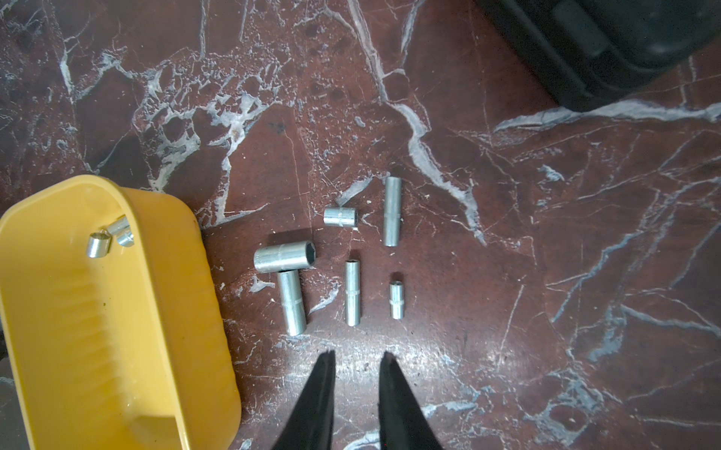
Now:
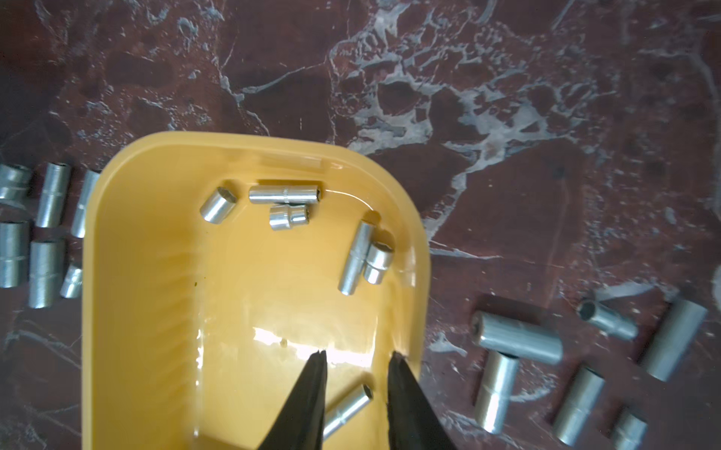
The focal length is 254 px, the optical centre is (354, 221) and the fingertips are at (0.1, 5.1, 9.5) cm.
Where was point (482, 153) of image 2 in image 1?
[232, 138]
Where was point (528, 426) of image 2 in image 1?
[336, 325]
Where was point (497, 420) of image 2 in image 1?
[296, 325]
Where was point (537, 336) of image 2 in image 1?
[290, 249]
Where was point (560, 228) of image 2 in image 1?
[296, 165]
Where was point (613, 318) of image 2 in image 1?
[337, 214]
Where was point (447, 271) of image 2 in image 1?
[241, 229]
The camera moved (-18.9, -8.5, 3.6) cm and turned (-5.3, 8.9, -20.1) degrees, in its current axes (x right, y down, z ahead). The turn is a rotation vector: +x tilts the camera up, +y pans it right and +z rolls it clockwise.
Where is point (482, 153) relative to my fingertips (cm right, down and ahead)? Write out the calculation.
Same point in image 1: (232, 138)
Lens distortion: small
Corrected for the turn = (232, 138) rotated by (5.3, -8.9, 20.1) degrees = (220, 53)
Shift in x = 220 - 482 = -262 px
Pixels from centre = 220 - 354 = -134 px
Depth = (focal length * move right - pixels from centre * move ahead) / shift = (254 * (-18.9) - (-134) * 3.6) / (-262) = (-4800.6 - (-482.4)) / (-262) = -4318.2 / (-262) = 16.5 cm
Right of the camera ~ 8.4 cm
Down from the camera ~ -4.1 cm
From the fingertips = (right, down, depth) - fingertips = (8.4, -4.1, 16.5) - (0.1, 5.1, 9.5) = (8.3, -9.2, 7.0) cm
If I closed now, would that point be between the fingertips? no
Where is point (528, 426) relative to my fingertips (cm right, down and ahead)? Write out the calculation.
Same point in image 1: (336, 325)
Lens distortion: small
Corrected for the turn = (336, 325) rotated by (5.3, -8.9, 20.1) degrees = (266, 283)
Shift in x = 266 - 528 = -262 px
Pixels from centre = 266 - 354 = -88 px
Depth = (focal length * move right - pixels from centre * move ahead) / shift = (254 * (-18.9) - (-88) * 3.6) / (-262) = (-4800.6 - (-316.8)) / (-262) = -4483.8 / (-262) = 17.1 cm
Right of the camera ~ 11.8 cm
Down from the camera ~ 12.9 cm
From the fingertips = (right, down, depth) - fingertips = (11.8, 12.9, 17.1) - (0.1, 5.1, 9.5) = (11.7, 7.8, 7.6) cm
If I closed now, would that point be between the fingertips? no
